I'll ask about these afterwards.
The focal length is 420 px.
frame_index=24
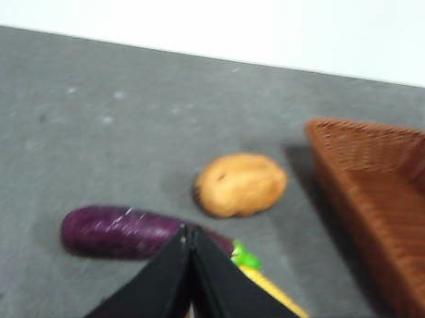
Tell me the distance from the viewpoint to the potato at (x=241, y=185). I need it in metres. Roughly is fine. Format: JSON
{"estimate_m": 0.41}
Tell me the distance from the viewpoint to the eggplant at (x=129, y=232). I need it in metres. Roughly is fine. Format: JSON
{"estimate_m": 0.34}
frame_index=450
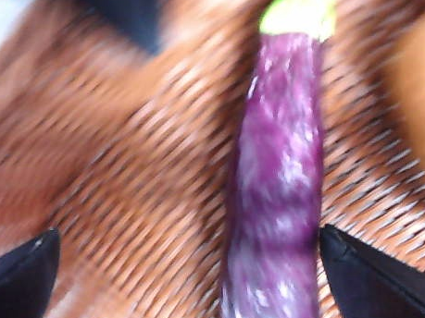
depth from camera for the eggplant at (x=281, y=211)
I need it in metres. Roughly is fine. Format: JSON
{"estimate_m": 0.12}
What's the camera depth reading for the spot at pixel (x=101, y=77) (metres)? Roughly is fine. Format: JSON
{"estimate_m": 0.16}
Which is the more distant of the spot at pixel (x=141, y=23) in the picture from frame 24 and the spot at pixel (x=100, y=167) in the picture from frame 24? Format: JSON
{"estimate": "spot at pixel (x=141, y=23) in the picture from frame 24"}
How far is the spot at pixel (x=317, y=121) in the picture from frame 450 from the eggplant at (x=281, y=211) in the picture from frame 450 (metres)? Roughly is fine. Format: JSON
{"estimate_m": 0.03}
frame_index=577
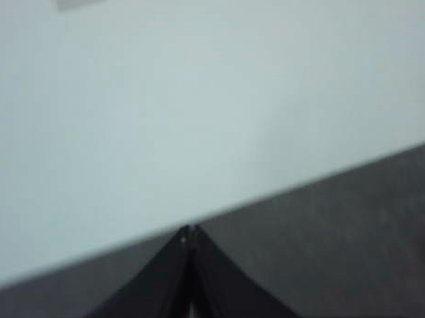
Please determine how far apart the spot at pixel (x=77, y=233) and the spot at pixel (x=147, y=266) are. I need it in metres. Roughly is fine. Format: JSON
{"estimate_m": 0.75}
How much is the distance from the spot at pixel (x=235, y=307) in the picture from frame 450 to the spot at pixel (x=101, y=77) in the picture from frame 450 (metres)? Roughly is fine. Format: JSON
{"estimate_m": 0.10}
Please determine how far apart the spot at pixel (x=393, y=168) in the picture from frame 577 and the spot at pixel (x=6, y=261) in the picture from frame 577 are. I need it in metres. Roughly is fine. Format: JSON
{"estimate_m": 0.78}
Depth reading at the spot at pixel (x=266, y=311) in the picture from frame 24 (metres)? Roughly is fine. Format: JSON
{"estimate_m": 0.08}
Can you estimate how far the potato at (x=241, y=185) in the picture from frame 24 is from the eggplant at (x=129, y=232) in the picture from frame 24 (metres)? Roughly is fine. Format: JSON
{"estimate_m": 0.13}
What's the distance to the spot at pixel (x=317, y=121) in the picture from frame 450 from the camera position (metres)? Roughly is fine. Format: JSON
{"estimate_m": 0.13}
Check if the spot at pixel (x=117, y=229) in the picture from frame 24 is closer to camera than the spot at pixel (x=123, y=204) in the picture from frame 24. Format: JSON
{"estimate": true}
